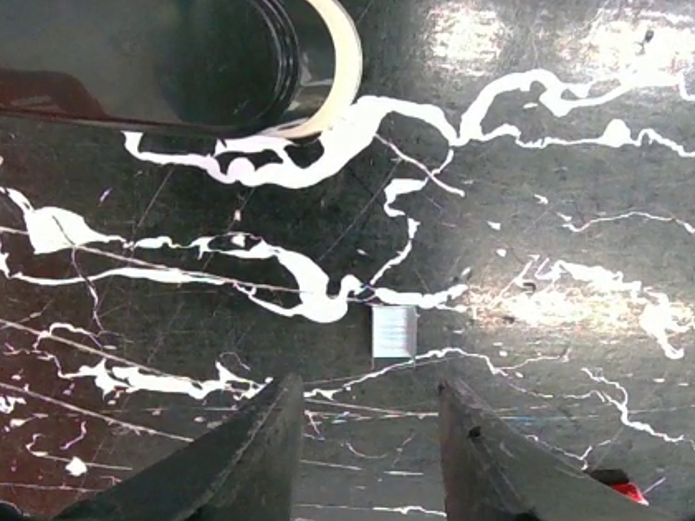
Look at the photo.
### the depth at the small silvery strip at <394, 331> in centimetres? A rough figure will do.
Roughly 19 cm.

### How much deeper does the surface at <614, 22> sit in the image than the surface at <212, 498> in centimetres? A rough figure will do.
By about 9 cm.

### Give me the range from the camera to the stapler at <126, 48>. I need it in centimetres. A rough figure will do.
11 cm from the camera.

### how far away is the small silvery strip at <394, 331> from the stapler at <126, 48>
I need it in centimetres. A rough figure will do.
That's roughly 11 cm.

### the depth at the surface at <214, 171> in centimetres? A rough figure will do.
The surface at <214, 171> sits about 18 cm away.

